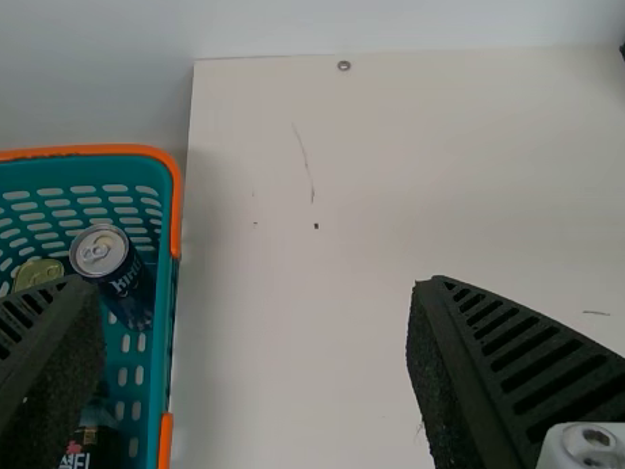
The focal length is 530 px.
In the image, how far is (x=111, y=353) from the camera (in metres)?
0.589

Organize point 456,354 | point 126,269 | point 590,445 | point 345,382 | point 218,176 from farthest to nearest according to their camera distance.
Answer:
point 218,176
point 126,269
point 345,382
point 456,354
point 590,445

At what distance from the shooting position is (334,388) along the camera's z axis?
17.05 inches

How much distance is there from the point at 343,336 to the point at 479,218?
6.91 inches

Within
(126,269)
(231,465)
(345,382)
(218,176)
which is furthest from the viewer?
(218,176)

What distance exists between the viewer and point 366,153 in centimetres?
54.3

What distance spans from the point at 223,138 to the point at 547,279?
1.124 feet

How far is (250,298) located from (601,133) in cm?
39.8

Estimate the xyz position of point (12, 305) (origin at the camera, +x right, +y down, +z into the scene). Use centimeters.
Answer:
(-5.9, 1.4, 10.1)

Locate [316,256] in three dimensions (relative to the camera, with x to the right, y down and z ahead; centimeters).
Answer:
(0.3, 2.1, 48.9)

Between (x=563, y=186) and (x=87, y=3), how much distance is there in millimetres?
512

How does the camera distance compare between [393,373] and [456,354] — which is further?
[393,373]

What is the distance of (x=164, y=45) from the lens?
1.917 ft

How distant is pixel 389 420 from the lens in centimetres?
42.1

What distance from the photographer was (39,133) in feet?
2.285

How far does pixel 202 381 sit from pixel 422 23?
43.3 centimetres

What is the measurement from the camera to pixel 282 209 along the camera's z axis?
513 mm

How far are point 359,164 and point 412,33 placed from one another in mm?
172

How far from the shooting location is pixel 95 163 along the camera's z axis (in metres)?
0.500

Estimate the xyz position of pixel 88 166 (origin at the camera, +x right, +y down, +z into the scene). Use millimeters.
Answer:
(-216, -66, 502)

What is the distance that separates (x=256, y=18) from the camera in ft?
1.843

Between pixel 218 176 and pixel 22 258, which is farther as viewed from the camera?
pixel 22 258

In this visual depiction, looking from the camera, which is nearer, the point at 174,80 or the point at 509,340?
the point at 509,340
